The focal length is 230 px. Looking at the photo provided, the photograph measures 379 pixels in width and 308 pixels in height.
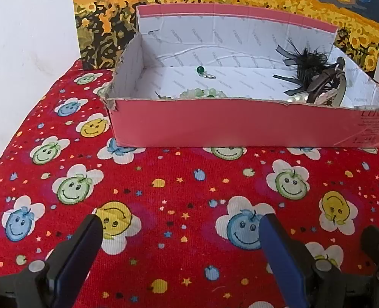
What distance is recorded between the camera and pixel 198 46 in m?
0.282

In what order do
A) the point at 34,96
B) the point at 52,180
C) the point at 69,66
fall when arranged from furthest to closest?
1. the point at 34,96
2. the point at 69,66
3. the point at 52,180

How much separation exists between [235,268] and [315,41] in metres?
0.302

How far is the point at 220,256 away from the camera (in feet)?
0.411

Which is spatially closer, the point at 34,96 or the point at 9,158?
the point at 9,158

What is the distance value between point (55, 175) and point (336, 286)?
0.192 m

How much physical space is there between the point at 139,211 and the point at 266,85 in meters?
0.210

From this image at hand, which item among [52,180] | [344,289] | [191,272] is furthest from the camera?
[52,180]

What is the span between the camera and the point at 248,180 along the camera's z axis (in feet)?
0.535

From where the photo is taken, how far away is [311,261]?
0.239ft

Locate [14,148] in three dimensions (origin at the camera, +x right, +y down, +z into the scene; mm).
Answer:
(-178, -7, 187)

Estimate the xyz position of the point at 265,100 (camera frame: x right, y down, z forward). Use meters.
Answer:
(0.053, -0.037, 0.152)

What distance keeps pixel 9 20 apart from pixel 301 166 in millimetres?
511

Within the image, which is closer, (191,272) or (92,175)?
(191,272)

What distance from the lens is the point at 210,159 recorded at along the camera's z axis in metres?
0.178

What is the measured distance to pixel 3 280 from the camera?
56 millimetres

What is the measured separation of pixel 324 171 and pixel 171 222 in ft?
0.427

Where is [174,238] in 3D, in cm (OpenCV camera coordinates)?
(-0.9, 5.1, 13.4)

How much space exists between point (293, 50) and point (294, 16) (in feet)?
0.163

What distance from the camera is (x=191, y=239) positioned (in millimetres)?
133

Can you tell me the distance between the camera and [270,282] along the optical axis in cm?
11.2

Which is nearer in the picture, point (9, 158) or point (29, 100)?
point (9, 158)

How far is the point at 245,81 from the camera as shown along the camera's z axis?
0.877 ft
